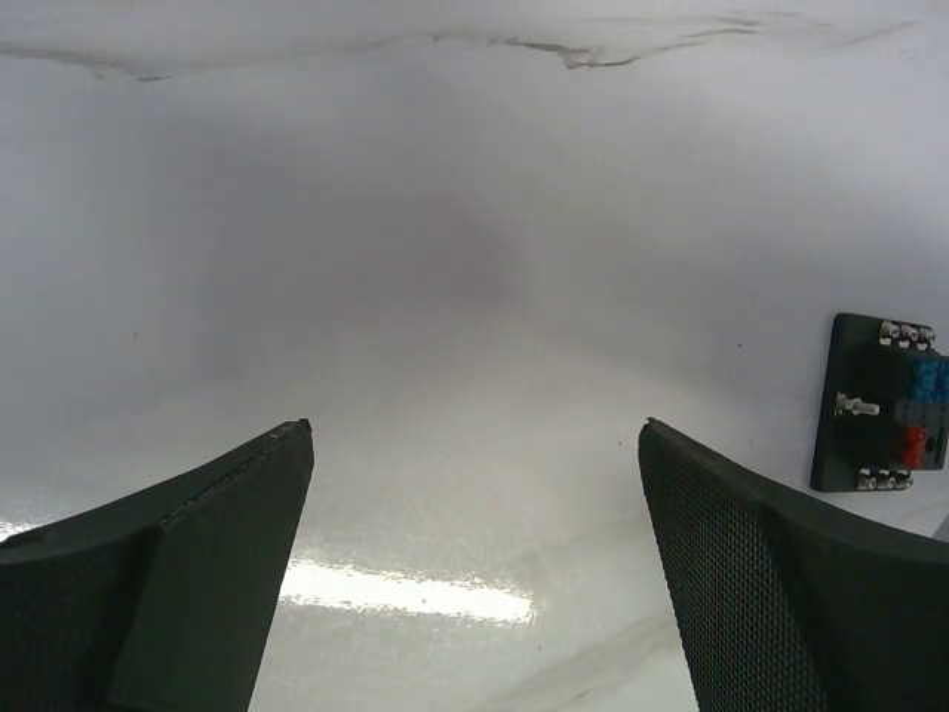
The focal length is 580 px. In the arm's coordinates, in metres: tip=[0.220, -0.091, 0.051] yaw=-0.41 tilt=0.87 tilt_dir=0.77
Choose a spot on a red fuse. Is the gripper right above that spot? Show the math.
Red fuse: at (911, 444)
Going straight down, the gripper lands at: (399, 401)
Offset right in the picture ≈ 0.231 m
Offset up in the picture ≈ -0.032 m
Picture right, in the arm's axes = (cos(yaw), sin(yaw)) = (cos(-0.41), sin(-0.41)) = (0.917, -0.399)
Picture up, in the arm's axes = (-sin(yaw), cos(yaw)) = (0.399, 0.917)
Move = offset right × picture right + offset up × picture up = 0.231 × (0.917, -0.399) + (-0.032) × (0.399, 0.917) = (0.199, -0.122) m
Target = tip + move = (0.220, -0.091) + (0.199, -0.122) = (0.419, -0.213) m
Length of the move = √(0.199² + (-0.122)²) = 0.233 m
Lined up (within 0.02 m)? 0.233 ≥ 0.02, so no
